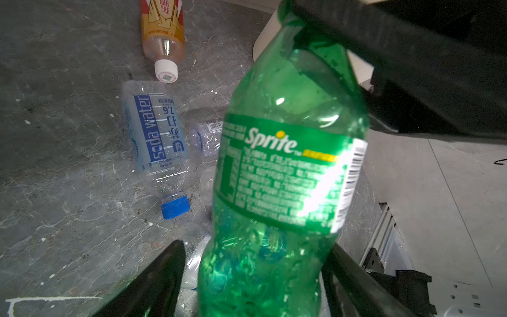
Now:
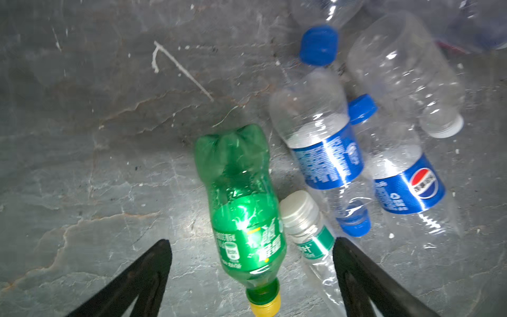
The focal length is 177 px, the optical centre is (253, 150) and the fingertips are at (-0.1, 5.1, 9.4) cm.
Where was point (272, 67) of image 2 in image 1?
[147, 230]
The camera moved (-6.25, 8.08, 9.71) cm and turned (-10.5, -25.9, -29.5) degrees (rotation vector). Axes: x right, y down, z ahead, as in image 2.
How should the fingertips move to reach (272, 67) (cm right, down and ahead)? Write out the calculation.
Same point in image 1: (147, 230)
Lens distortion: small, but non-square pixels can throw off triangulation
Depth ≈ 18.5 cm
Right of the camera ≈ 1.9 cm
Down from the camera ≈ -8.0 cm
Offset = (right, down, depth) − fingertips = (1.9, -8.0, 18.5) − (-0.1, 5.1, 9.4) = (2.0, -13.1, 9.1) cm
If I closed now, would that point be between the fingertips? no
